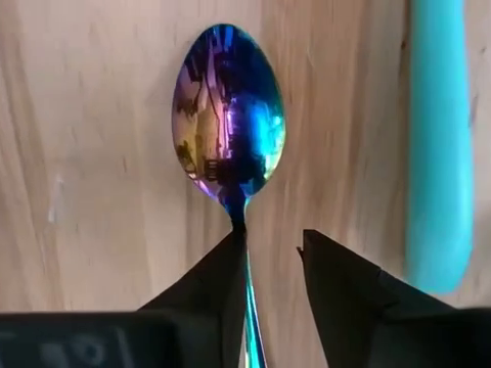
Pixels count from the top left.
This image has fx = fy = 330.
How much left-right adjustment before the fingers are lined up with the iridescent spoon, in inches?
=> left: 0.6 in
Do you know how far the fingertips are from the teal-handled utensil, in inches?
=> about 2.3 in
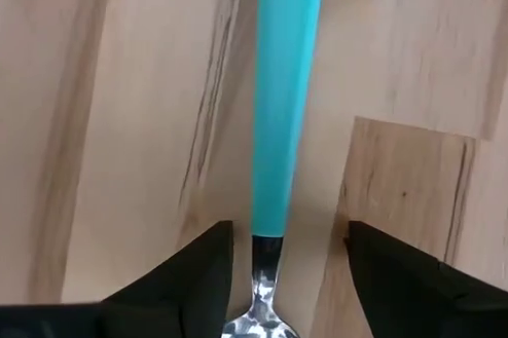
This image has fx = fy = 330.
How much left-right adjustment before the fingers are lined up with the teal-handled spoon at (282, 113), in inches?
=> left: 0.2 in
